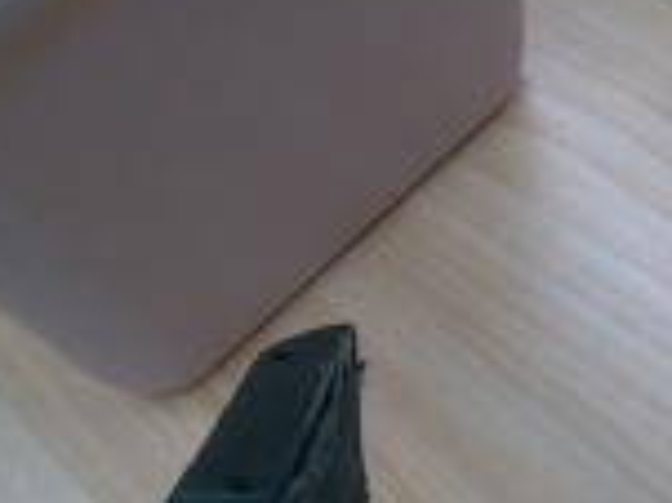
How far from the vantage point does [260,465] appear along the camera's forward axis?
0.077 metres

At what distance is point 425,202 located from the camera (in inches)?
10.39

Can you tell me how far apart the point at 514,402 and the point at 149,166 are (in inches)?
4.06

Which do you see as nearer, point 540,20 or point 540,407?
point 540,407

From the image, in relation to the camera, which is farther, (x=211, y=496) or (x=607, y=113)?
(x=607, y=113)

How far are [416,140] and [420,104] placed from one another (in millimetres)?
11

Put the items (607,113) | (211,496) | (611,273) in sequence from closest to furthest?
(211,496) < (611,273) < (607,113)

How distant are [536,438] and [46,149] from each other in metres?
0.126

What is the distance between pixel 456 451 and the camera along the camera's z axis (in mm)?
229

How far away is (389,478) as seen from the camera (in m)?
0.229

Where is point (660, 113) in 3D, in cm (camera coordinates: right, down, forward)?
(9.0, -3.9, 26.2)

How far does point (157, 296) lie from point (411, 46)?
0.255ft

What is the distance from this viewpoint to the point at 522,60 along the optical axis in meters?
0.280

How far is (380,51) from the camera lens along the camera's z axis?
21.3cm

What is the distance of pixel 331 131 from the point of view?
218 millimetres

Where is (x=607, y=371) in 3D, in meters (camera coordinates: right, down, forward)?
(0.067, 0.029, 0.230)

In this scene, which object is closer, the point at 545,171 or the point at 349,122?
the point at 349,122

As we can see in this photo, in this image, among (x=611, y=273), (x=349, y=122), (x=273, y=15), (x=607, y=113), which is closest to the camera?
(x=273, y=15)

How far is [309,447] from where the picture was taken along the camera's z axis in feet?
0.271

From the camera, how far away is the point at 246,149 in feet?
0.662

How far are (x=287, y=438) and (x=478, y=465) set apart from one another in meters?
0.153

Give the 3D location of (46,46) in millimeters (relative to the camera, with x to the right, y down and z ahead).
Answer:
(-42, -30, 154)

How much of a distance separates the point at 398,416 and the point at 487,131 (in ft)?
0.282
